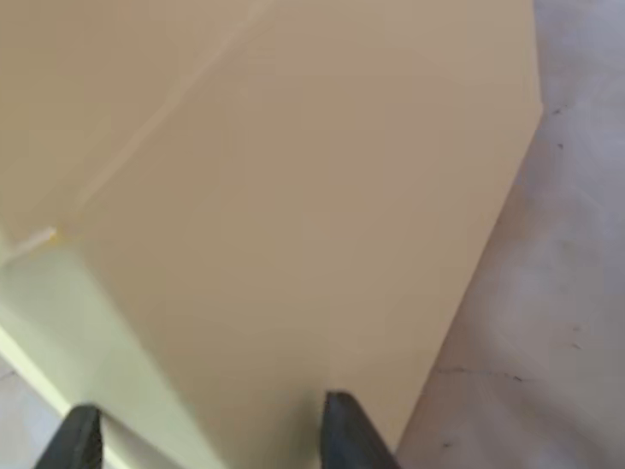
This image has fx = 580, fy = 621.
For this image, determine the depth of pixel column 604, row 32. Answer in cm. 26.1
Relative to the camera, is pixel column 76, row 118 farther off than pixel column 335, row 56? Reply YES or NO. NO
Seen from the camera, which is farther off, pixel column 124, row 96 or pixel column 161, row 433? pixel column 161, row 433
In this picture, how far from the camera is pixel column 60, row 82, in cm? 5.5
